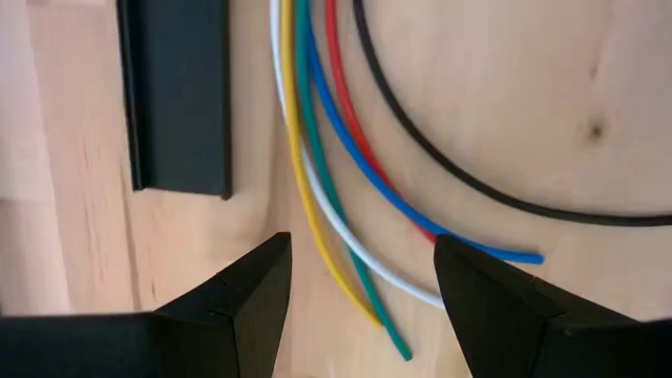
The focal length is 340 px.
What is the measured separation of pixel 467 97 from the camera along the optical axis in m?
0.145

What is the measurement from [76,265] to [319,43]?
18.8 centimetres

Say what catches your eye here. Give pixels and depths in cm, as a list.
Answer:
- wooden desk (504,95): 14.3 cm

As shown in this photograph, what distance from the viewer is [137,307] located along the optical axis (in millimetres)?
198

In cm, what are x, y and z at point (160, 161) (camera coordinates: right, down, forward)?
(-9.0, -1.6, 17.1)

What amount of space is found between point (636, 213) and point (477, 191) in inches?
2.67

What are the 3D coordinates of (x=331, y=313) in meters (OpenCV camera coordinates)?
(-0.004, 0.064, 0.179)

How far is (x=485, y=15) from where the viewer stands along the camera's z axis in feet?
0.451

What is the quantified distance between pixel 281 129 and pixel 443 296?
0.339ft

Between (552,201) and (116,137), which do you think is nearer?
(552,201)

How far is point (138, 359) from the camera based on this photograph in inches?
1.39

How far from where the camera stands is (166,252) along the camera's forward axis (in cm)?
18.6

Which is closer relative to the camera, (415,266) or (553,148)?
(553,148)

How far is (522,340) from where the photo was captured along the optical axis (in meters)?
0.066

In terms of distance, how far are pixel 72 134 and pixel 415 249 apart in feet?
0.615

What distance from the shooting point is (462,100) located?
0.146 metres

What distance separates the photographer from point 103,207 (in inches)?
7.30

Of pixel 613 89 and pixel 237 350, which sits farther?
pixel 613 89
